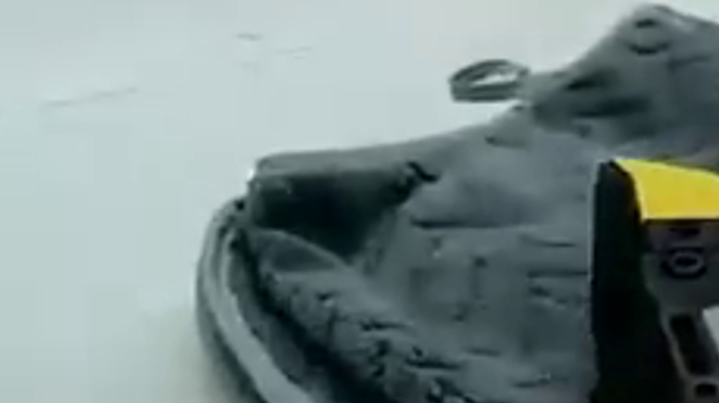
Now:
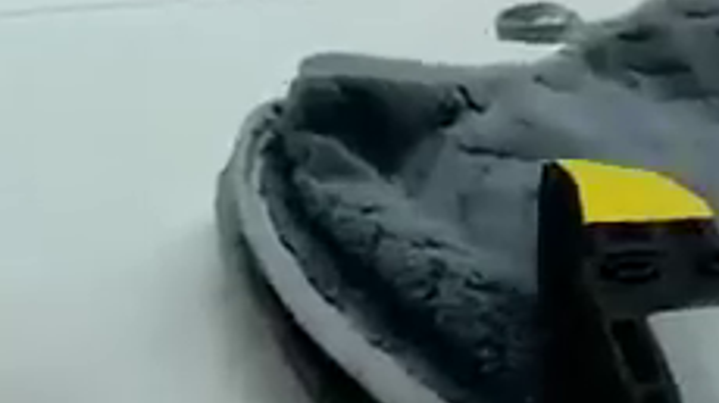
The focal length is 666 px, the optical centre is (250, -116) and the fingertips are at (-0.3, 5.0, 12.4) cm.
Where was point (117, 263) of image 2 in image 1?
[108, 356]
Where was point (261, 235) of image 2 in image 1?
[232, 328]
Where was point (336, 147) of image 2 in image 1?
[294, 240]
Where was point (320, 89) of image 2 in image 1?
[274, 188]
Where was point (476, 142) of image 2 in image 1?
[428, 214]
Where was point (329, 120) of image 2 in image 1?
[286, 215]
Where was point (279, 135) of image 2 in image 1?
[243, 232]
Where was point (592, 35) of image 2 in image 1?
[541, 89]
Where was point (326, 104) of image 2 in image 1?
[281, 203]
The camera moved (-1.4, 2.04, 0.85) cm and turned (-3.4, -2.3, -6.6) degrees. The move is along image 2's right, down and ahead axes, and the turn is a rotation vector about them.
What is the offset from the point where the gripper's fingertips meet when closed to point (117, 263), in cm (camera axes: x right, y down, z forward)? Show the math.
Match in image 1: (108, 356)
Lens distortion: too large to triangulate
Depth ~ 15.7 cm
Right of the camera ~ -3.6 cm
Down from the camera ~ 10.3 cm
Offset = (right, down, depth) - fingertips = (-3.6, 10.3, 15.7) - (-0.3, 5.0, 12.4) = (-3.3, 5.3, 3.3) cm
Is that point where the fingertips would close? no
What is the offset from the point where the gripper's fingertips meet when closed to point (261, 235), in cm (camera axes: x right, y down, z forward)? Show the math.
Match in image 1: (232, 328)
Lens distortion: too large to triangulate
Depth ~ 13.1 cm
Right of the camera ~ 0.2 cm
Down from the camera ~ 7.7 cm
Offset = (right, down, depth) - fingertips = (0.2, 7.7, 13.1) - (-0.3, 5.0, 12.4) = (0.5, 2.7, 0.7) cm
Is that point where the fingertips would close? no
